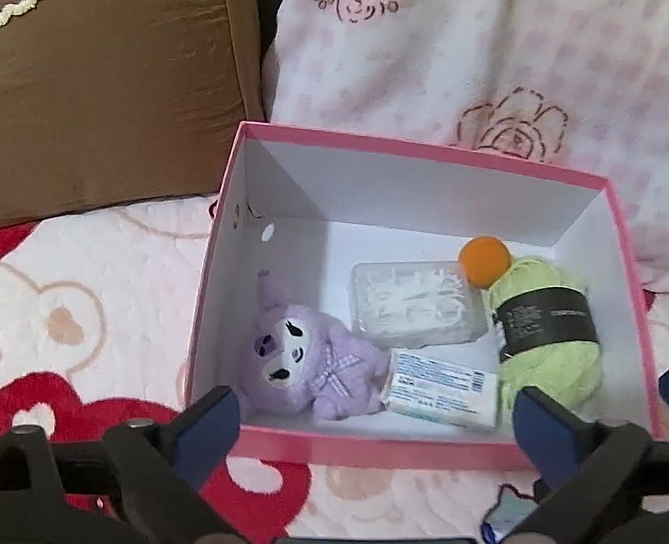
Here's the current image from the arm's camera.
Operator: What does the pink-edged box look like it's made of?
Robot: It looks like it's made of cardboard.
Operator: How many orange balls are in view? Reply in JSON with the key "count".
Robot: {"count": 1}
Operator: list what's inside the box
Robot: purple plush toy, clear case of white sticks, orange ball, green yarn, small white-and-blue carton
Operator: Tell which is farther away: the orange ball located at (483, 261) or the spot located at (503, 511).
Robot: It's the orange ball.
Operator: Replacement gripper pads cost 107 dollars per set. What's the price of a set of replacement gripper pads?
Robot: A set of replacement gripper pads costs 107 dollars.
